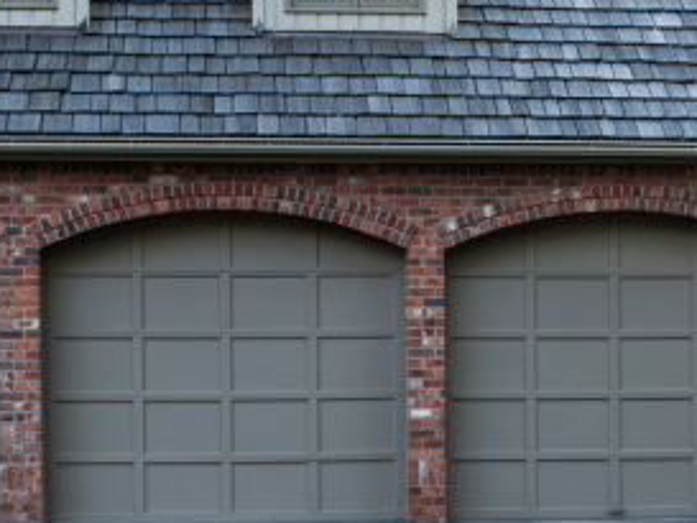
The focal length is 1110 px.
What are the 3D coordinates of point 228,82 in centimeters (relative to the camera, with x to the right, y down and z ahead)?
(-83, -125, 777)

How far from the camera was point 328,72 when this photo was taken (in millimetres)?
7875

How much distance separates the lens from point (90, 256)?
8.05 meters

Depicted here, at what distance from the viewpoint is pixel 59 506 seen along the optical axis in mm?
8154

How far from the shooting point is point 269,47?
801 cm

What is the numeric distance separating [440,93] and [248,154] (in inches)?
55.8

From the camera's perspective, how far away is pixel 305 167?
7783 millimetres

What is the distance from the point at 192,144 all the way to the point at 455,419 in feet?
8.97

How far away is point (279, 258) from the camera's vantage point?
26.5 ft

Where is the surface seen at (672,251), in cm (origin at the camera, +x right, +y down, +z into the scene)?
(240, -7, 807)

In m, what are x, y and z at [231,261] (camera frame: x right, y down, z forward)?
(-0.84, 0.00, 8.06)

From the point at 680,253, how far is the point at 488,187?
156 cm

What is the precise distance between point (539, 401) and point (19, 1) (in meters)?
4.79

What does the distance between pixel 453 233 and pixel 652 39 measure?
2137 mm

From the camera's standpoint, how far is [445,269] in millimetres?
8055

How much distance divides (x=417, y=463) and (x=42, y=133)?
3410mm

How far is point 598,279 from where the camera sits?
8083 mm

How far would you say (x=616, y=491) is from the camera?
8.13 meters
